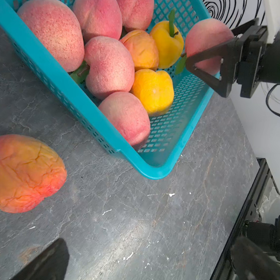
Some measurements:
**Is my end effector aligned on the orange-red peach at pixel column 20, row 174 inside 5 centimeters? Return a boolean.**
false

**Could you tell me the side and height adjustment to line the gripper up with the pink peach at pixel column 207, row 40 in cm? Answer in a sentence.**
To point right at the pink peach at pixel column 207, row 40, I need to shift 8.1 centimeters to the right and 10.2 centimeters up.

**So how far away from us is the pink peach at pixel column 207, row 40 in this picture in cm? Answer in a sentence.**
The range from the camera to the pink peach at pixel column 207, row 40 is 24.5 centimeters.

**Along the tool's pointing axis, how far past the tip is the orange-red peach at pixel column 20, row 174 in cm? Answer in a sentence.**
Measured along the approach axis, the fingertips are short of the orange-red peach at pixel column 20, row 174 by 6.4 centimeters.

